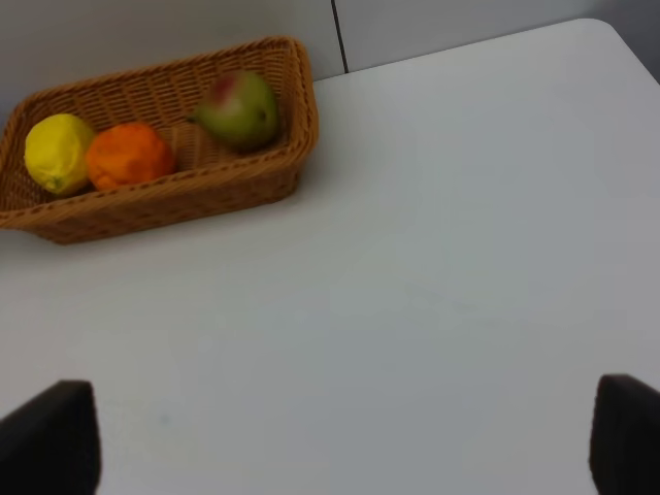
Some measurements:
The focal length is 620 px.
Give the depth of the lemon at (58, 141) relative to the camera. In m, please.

~0.559 metres

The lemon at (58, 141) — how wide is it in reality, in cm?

~5.3 centimetres

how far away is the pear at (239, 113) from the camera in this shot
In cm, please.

~54.8 centimetres

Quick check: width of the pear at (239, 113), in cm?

~7.0 centimetres

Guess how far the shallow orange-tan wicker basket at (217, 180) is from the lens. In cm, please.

~49.4 centimetres

